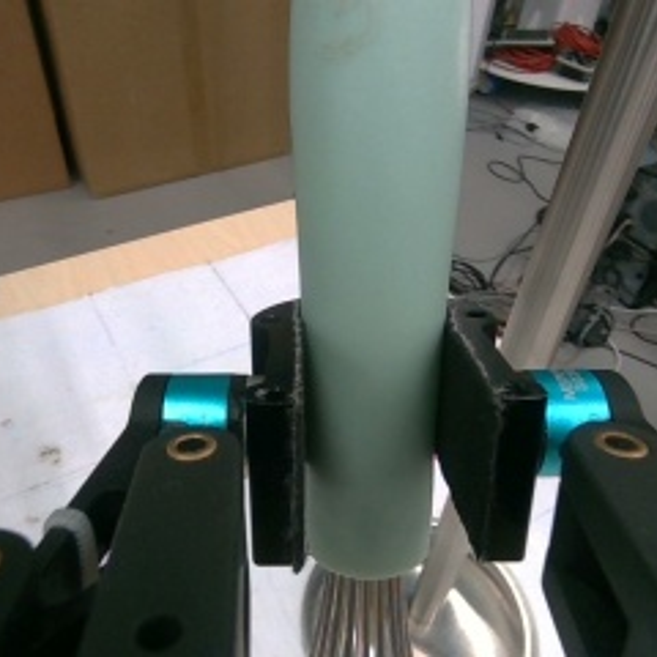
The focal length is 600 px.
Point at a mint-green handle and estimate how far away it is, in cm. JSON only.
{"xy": [376, 47], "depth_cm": 7.3}
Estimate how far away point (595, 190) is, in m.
0.168
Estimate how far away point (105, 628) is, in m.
0.044
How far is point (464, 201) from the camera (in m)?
2.142
